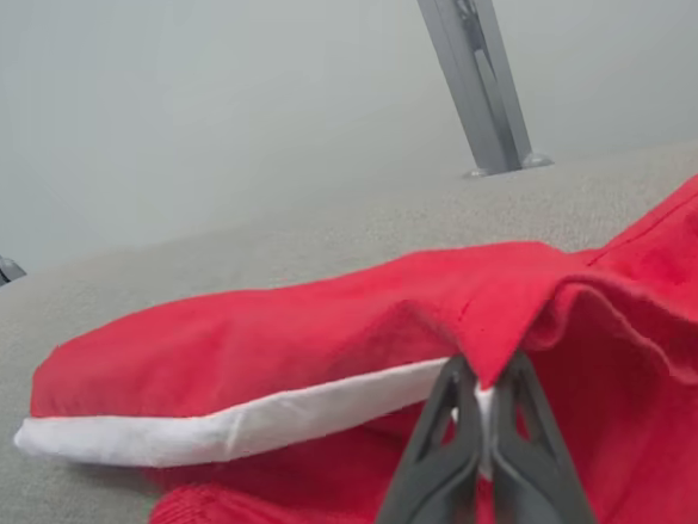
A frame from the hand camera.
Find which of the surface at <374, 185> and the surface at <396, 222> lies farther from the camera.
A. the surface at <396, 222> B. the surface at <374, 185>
B. the surface at <374, 185>
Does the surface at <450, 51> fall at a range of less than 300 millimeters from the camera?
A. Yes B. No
B. No
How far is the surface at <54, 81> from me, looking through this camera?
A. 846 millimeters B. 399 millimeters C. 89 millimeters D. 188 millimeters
A. 846 millimeters
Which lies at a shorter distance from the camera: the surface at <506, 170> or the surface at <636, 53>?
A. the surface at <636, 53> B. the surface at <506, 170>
A. the surface at <636, 53>
